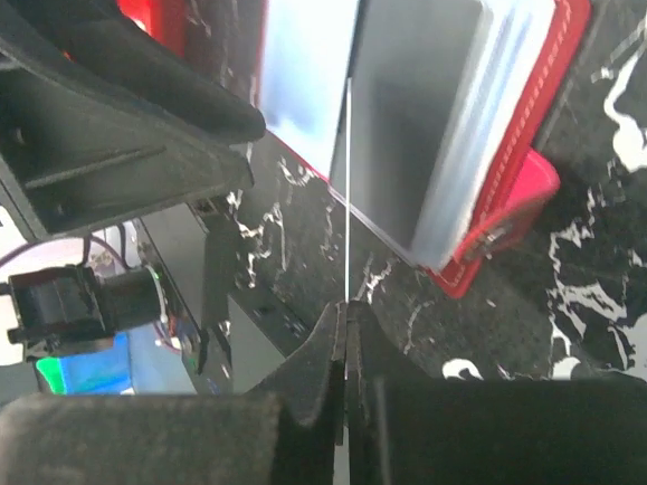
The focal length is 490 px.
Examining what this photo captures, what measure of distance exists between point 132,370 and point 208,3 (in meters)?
0.81

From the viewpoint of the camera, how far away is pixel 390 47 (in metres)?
0.16

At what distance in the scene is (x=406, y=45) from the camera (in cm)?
15.4

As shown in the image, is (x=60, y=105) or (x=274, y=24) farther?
(x=274, y=24)

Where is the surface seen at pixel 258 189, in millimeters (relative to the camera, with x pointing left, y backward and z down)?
(39, -304, -33)

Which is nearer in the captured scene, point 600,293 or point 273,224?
point 600,293

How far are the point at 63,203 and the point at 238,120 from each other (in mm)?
83

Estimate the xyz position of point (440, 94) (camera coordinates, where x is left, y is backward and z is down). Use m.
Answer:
(-0.036, -0.146, -0.045)

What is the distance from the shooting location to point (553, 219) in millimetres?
139

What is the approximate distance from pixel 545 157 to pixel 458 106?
0.096ft

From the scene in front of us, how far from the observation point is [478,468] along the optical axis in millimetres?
30

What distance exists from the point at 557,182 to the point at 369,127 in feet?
0.24

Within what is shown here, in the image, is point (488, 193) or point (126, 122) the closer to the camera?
point (488, 193)

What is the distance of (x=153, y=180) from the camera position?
194 mm

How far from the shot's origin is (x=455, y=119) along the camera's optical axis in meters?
0.14

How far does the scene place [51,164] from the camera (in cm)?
18.3

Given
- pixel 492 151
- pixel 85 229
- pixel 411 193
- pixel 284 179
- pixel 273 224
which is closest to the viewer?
pixel 492 151

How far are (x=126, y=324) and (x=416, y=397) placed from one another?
526mm

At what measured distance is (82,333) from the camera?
0.47 metres

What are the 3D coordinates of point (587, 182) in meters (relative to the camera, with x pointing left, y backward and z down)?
(-0.072, -0.128, -0.016)

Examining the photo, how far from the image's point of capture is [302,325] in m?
0.29

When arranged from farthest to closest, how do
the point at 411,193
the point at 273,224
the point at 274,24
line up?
1. the point at 273,224
2. the point at 274,24
3. the point at 411,193
